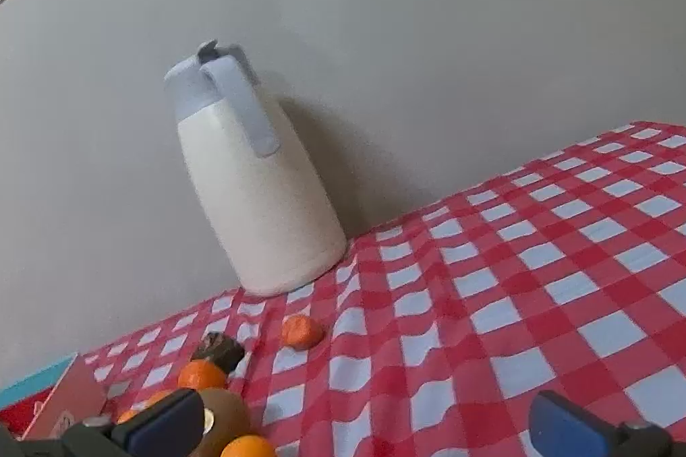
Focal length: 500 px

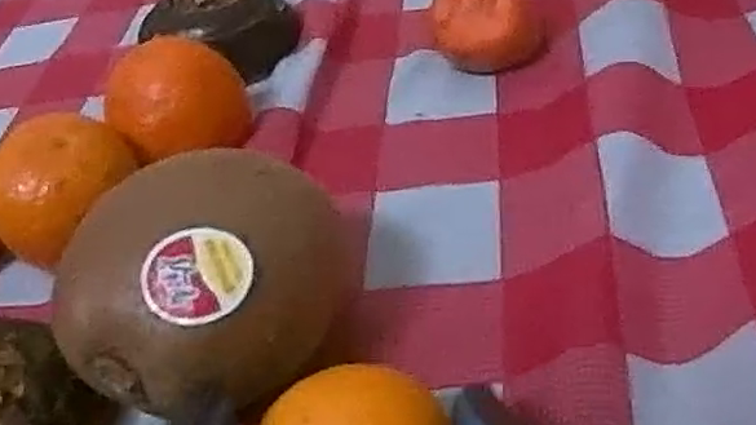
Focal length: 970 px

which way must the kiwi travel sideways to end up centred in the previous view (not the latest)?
right

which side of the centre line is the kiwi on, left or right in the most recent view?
left

